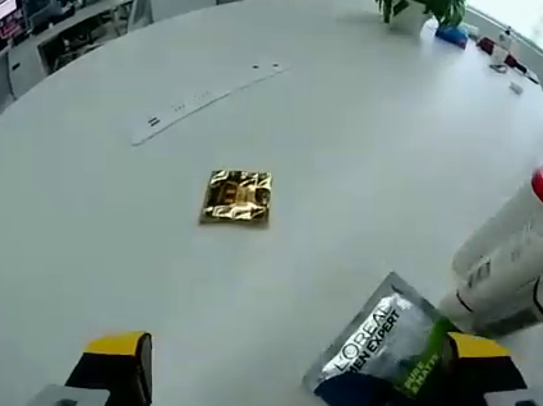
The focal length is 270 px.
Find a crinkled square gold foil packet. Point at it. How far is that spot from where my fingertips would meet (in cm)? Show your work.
Where the fingertips would meet: at (291, 321), depth ≈ 12.4 cm
Crinkled square gold foil packet: at (238, 194), depth ≈ 25.5 cm
Forward = object depth − fingertip depth = 25.5 − 12.4 = 13.1 cm
Right of the fingertips ≈ -5.3 cm
Down from the fingertips ≈ -7.2 cm
Straight-line distance = √(forward² + right² + down²) = √(13.1² + (-5.3)² + (-7.2)²) = 15.9 cm
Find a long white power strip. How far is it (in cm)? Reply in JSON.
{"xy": [147, 124], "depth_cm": 31.2}
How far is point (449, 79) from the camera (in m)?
0.494
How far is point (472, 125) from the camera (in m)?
0.385
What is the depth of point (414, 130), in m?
0.345
